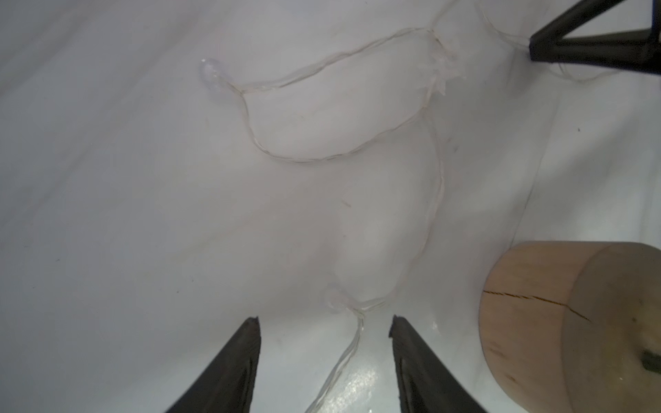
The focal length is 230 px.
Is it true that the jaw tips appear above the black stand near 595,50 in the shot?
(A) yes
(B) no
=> B
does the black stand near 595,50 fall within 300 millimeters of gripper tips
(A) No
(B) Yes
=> B
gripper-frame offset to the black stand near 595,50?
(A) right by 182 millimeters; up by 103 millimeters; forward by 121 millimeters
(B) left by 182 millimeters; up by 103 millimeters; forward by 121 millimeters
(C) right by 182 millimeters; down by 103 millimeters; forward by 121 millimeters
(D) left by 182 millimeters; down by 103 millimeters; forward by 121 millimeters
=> A
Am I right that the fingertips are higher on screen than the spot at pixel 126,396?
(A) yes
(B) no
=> A
